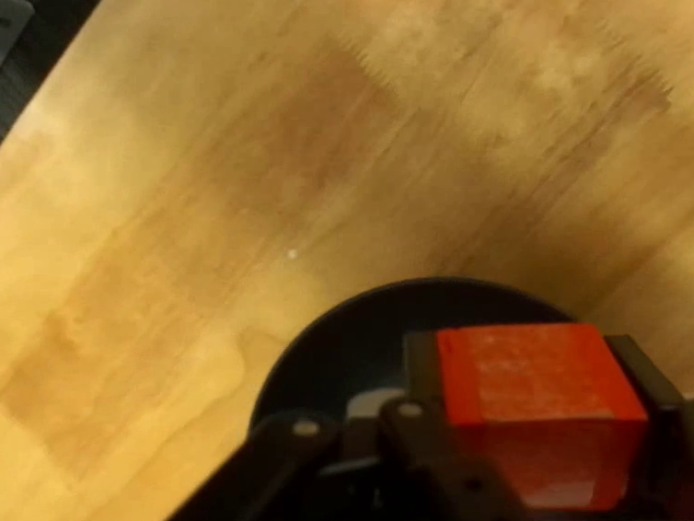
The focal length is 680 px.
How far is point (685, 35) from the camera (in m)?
0.276
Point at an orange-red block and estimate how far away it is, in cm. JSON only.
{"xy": [546, 411], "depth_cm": 13.0}
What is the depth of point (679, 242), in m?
0.289
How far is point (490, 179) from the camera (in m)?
0.299
